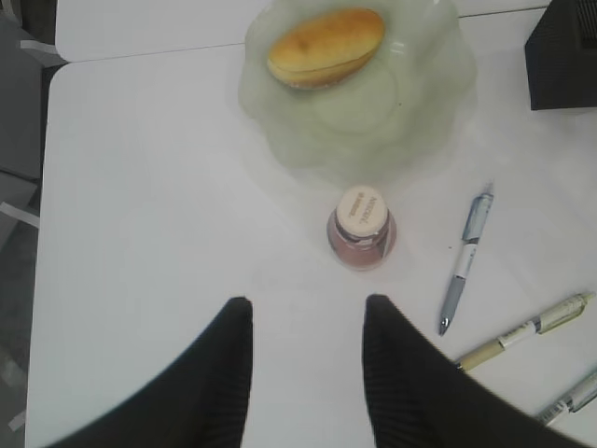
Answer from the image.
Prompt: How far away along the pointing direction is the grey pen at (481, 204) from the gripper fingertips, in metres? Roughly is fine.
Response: 0.30 metres

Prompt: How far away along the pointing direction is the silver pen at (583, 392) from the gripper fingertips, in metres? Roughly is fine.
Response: 0.21 metres

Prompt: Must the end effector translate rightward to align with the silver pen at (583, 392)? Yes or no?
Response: yes

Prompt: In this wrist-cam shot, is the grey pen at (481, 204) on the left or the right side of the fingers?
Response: right

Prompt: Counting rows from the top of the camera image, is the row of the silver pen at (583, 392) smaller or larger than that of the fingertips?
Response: larger

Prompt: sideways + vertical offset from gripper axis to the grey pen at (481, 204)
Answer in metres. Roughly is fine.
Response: right by 0.17 metres; down by 0.08 metres

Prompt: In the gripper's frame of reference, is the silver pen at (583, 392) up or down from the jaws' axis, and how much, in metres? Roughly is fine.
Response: down by 0.21 metres

